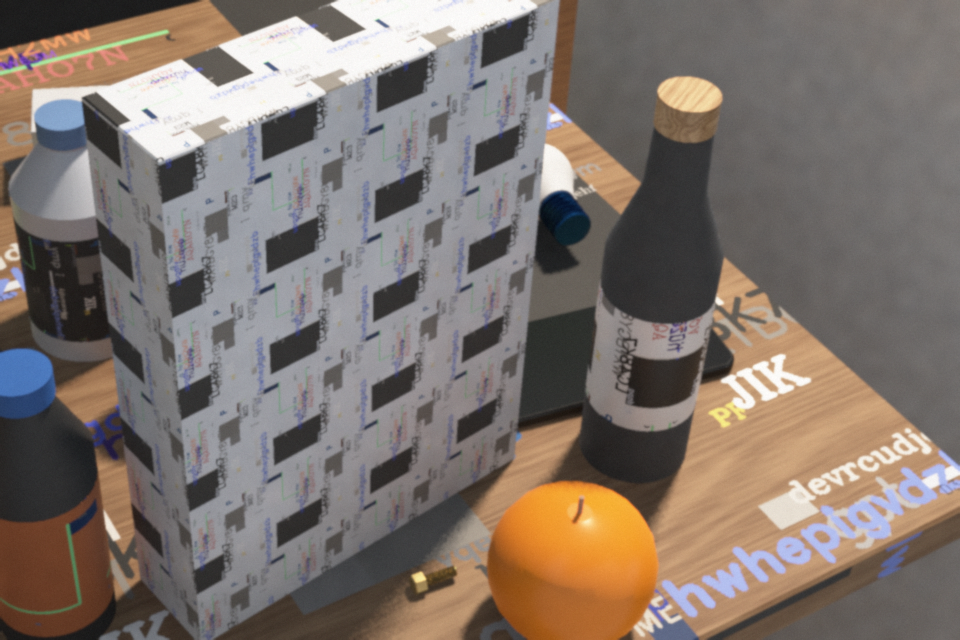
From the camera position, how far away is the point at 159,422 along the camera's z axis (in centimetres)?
71.2

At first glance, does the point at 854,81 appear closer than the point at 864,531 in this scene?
No

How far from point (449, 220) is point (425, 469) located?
15.8 centimetres

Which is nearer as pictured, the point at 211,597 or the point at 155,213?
the point at 155,213

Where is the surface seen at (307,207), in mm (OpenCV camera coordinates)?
(-71, -46, 674)

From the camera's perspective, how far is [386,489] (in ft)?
2.717

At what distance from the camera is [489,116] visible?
72.3cm

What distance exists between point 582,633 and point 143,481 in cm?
21.6

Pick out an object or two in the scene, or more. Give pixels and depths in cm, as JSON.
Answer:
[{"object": "bolt", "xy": [430, 579], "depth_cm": 82.3}]

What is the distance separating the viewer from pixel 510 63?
2.341 feet

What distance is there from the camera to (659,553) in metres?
0.853

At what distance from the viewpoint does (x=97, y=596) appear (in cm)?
77.5

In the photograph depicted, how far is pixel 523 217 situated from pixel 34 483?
0.256 meters

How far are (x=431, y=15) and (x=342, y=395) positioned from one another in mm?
182

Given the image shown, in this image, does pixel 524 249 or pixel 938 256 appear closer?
pixel 524 249

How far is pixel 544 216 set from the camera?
102.5 cm

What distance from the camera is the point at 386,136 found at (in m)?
0.684

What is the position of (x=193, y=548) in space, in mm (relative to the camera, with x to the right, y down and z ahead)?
(-131, 104, 745)
